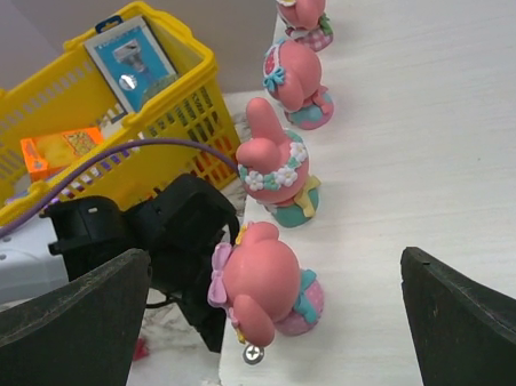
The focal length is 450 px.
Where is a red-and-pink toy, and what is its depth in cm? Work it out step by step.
Location: (269, 296)
Opposite edges: (229, 317), (297, 259)
Span in the image = √((297 - 229)² + (317 - 259)²) = 89 px
True span ≈ 4.1 cm
Depth = focal length · true span / span in the image = 450 · 4.1 / 89 = 20.7 cm
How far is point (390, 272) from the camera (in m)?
0.242
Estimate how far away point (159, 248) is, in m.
0.443
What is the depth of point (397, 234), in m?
0.253
